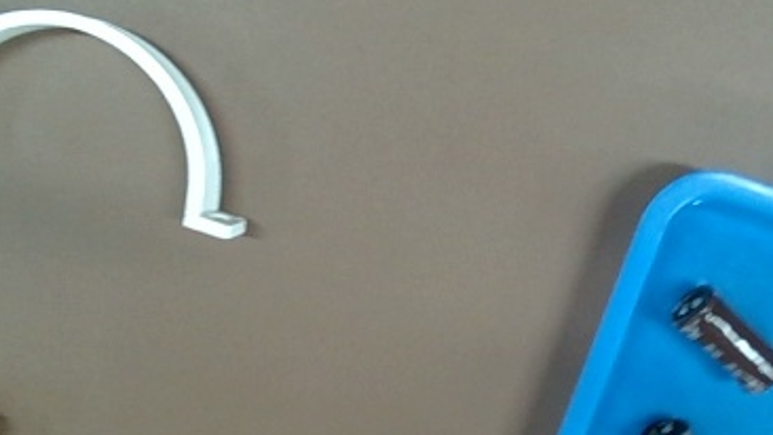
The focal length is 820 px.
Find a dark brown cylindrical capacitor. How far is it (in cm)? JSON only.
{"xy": [702, 313], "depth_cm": 43.4}
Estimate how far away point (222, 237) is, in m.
0.43
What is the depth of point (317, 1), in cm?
42.5
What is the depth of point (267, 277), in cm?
46.4
